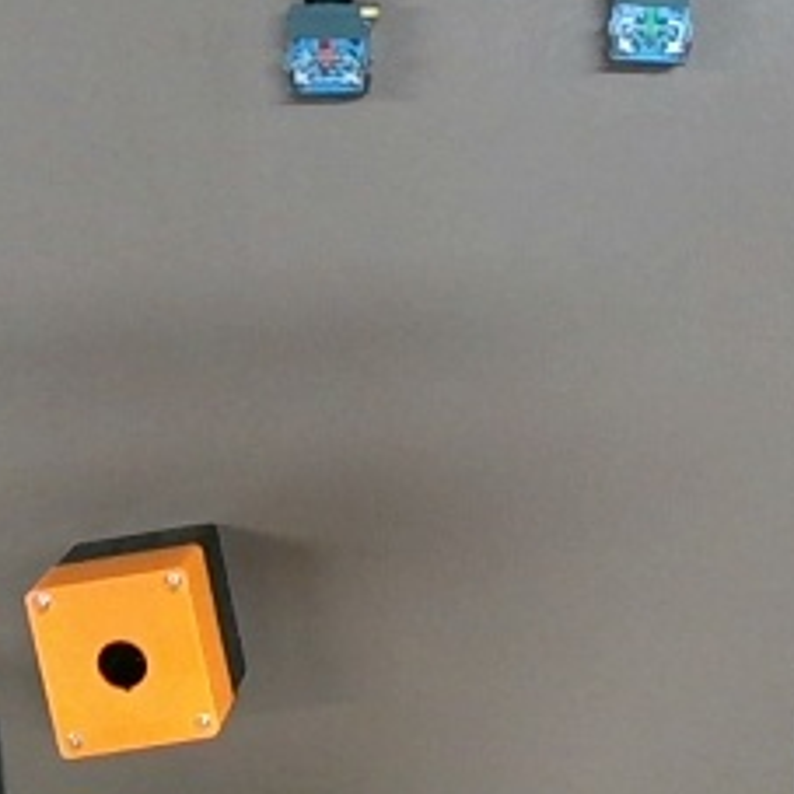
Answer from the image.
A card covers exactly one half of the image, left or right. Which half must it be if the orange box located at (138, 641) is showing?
Right
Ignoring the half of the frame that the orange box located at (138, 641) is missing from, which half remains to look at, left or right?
Left
